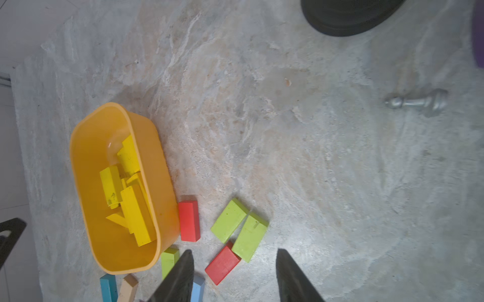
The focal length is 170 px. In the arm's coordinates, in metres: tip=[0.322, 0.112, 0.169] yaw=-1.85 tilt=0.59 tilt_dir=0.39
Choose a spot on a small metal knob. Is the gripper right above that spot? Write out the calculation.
Small metal knob: at (431, 104)
Spot straight below the gripper: (279, 194)
Error right in the picture ~ 0.148 m
Error up in the picture ~ 0.101 m
Picture right, in the arm's axes = (cos(yaw), sin(yaw)) = (cos(-1.85), sin(-1.85)) = (-0.276, -0.961)
Picture up, in the arm's axes = (-sin(yaw), cos(yaw)) = (0.961, -0.276)
Move = error right * picture right + error up * picture up = 0.148 * (-0.276, -0.961) + 0.101 * (0.961, -0.276) = (0.056, -0.170) m
New position = tip + move = (0.322, 0.112) + (0.056, -0.170) = (0.378, -0.058) m
Length of the move = sqrt(0.056**2 + (-0.170)**2) = 0.179 m
Lined up (within 0.02 m)? 0.179 >= 0.02, so no
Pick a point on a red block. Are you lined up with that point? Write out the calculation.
Red block: at (225, 260)
Spot straight below the gripper: (279, 194)
Error right in the picture ~ -0.076 m
Error up in the picture ~ -0.097 m
Picture right, in the arm's axes = (cos(yaw), sin(yaw)) = (cos(-1.85), sin(-1.85)) = (-0.276, -0.961)
Picture up, in the arm's axes = (-sin(yaw), cos(yaw)) = (0.961, -0.276)
Move = error right * picture right + error up * picture up = -0.076 * (-0.276, -0.961) + (-0.097) * (0.961, -0.276) = (-0.072, 0.100) m
New position = tip + move = (0.322, 0.112) + (-0.072, 0.100) = (0.250, 0.212) m
Length of the move = sqrt((-0.072)**2 + 0.100**2) = 0.123 m
Lined up (within 0.02 m)? 0.123 >= 0.02, so no
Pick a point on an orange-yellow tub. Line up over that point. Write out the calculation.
Orange-yellow tub: at (99, 133)
Spot straight below the gripper: (279, 194)
Error right in the picture ~ -0.332 m
Error up in the picture ~ 0.088 m
Picture right, in the arm's axes = (cos(yaw), sin(yaw)) = (cos(-1.85), sin(-1.85)) = (-0.276, -0.961)
Picture up, in the arm's axes = (-sin(yaw), cos(yaw)) = (0.961, -0.276)
Move = error right * picture right + error up * picture up = -0.332 * (-0.276, -0.961) + 0.088 * (0.961, -0.276) = (0.176, 0.295) m
New position = tip + move = (0.322, 0.112) + (0.176, 0.295) = (0.498, 0.407) m
Length of the move = sqrt(0.176**2 + 0.295**2) = 0.344 m
Lined up before the move (within 0.02 m)? 0.344 >= 0.02, so no
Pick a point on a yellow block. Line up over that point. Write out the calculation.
Yellow block: at (140, 221)
Spot straight below the gripper: (279, 194)
Error right in the picture ~ -0.210 m
Error up in the picture ~ -0.050 m
Picture right, in the arm's axes = (cos(yaw), sin(yaw)) = (cos(-1.85), sin(-1.85)) = (-0.276, -0.961)
Picture up, in the arm's axes = (-sin(yaw), cos(yaw)) = (0.961, -0.276)
Move = error right * picture right + error up * picture up = -0.210 * (-0.276, -0.961) + (-0.050) * (0.961, -0.276) = (0.010, 0.216) m
New position = tip + move = (0.322, 0.112) + (0.010, 0.216) = (0.332, 0.328) m
Length of the move = sqrt(0.010**2 + 0.216**2) = 0.216 m
Lined up before the move (within 0.02 m)? 0.216 >= 0.02, so no
